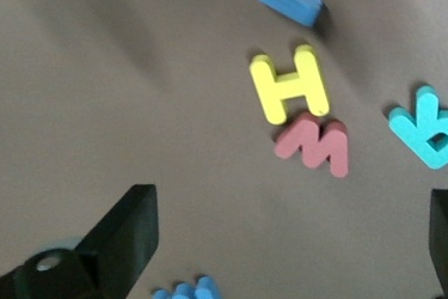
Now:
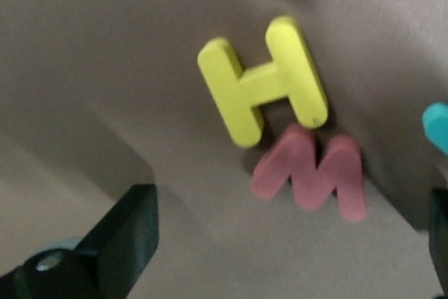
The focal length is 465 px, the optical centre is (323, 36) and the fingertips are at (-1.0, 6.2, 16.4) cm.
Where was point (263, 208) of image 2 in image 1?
[281, 164]
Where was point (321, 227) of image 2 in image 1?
[318, 179]
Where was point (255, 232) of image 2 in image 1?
[273, 180]
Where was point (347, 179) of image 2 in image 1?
[337, 150]
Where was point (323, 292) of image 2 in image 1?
[315, 223]
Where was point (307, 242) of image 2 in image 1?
[307, 188]
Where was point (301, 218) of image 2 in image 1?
[305, 172]
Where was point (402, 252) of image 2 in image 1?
[369, 201]
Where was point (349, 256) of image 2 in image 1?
[334, 200]
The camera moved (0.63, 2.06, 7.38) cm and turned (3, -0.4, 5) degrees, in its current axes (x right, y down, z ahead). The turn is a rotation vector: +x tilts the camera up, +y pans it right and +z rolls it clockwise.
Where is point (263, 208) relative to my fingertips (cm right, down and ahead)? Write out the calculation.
In image 1: (281, 164)
Lens distortion: small
With the camera's turn undone = (281, 164) rotated by (-3, 0.4, -5) degrees = (296, 194)
Shift in x = 296 - 263 = 33 px
Pixels from centre = 296 - 323 = -27 px
Depth = (focal length × move right - pixels from centre × move ahead) / shift = (465 × 0.63 - (-27) × 7.38) / 33 = (292.95 - (-199.26)) / 33 = 492.21 / 33 = 14.9 cm
Right of the camera = (x - centre x) × depth / focal length = (263 - 323) × 14.9 / 465 = -1.9 cm
Down from the camera = (y - centre y) × depth / focal length = (208 - 36) × 14.9 / 465 = 5.5 cm
From the fingertips = (right, down, depth) - fingertips = (-1.9, 5.5, 14.9) - (-1.0, 6.2, 16.4) = (-0.9, -0.7, -1.5) cm
Would closing now pinch that exact spot? yes
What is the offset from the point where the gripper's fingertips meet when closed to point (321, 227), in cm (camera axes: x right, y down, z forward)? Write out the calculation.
In image 1: (318, 179)
Lens distortion: small
With the camera's turn undone = (318, 179) rotated by (-3, 0.4, -5) degrees = (335, 206)
Shift in y = 206 - 227 = -21 px
Pixels from centre = 206 - 36 = 170 px
Depth = (focal length × move down - pixels from centre × move ahead) / shift = (465 × 2.06 - 170 × 7.38) / (-21) = (957.9 - 1254.6) / (-21) = -296.7 / (-21) = 14.1 cm
Right of the camera = (x - centre x) × depth / focal length = (321 - 323) × 14.1 / 465 = -0.1 cm
Down from the camera = (y - centre y) × depth / focal length = (227 - 36) × 14.1 / 465 = 5.8 cm
From the fingertips = (right, down, depth) - fingertips = (-0.1, 5.8, 14.1) - (-1.0, 6.2, 16.4) = (0.9, -0.4, -2.3) cm
Would closing now pinch that exact spot? yes
